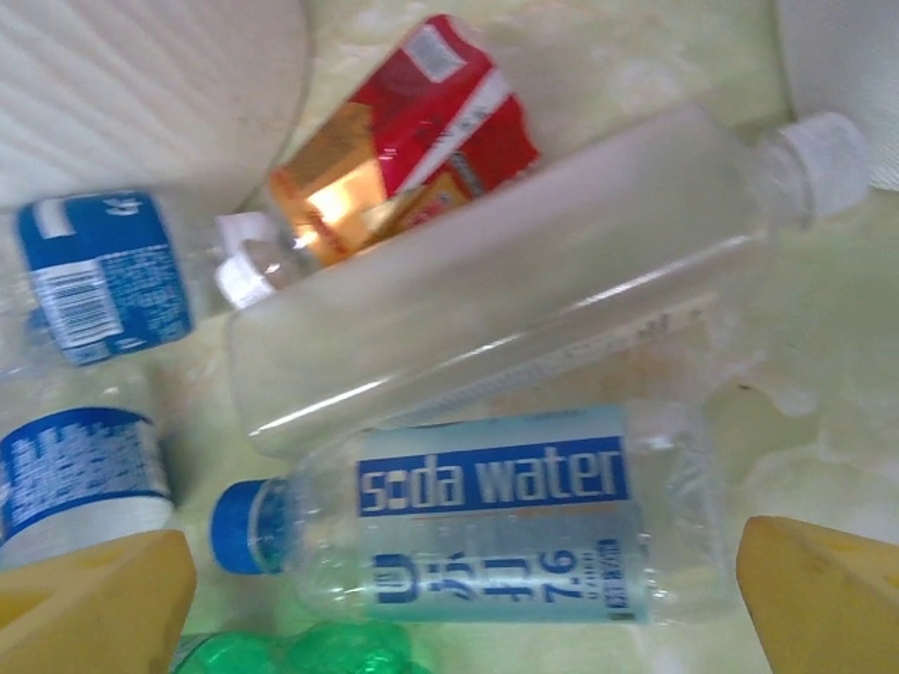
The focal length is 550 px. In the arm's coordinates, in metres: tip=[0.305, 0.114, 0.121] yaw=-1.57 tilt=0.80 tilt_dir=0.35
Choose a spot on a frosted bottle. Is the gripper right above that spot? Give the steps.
Frosted bottle: pixel (506, 281)
Spot straight below the gripper: (530, 537)
Gap right in the picture ≈ -0.003 m
Gap up in the picture ≈ 0.072 m
Picture right, in the arm's axes = (cos(yaw), sin(yaw)) = (cos(-1.57), sin(-1.57)) = (0.001, -1.000)
Picture up, in the arm's axes = (-sin(yaw), cos(yaw)) = (1.000, 0.001)
Move = gap right · picture right + gap up · picture up = -0.003 · (0.001, -1.000) + 0.072 · (1.000, 0.001) = (0.072, 0.003) m
Target = tip + move = (0.305, 0.114) + (0.072, 0.003) = (0.377, 0.117) m
Distance to move = √(0.072² + 0.003²) = 0.072 m
Lined up (within 0.02 m)? 0.072 ≥ 0.02, so no
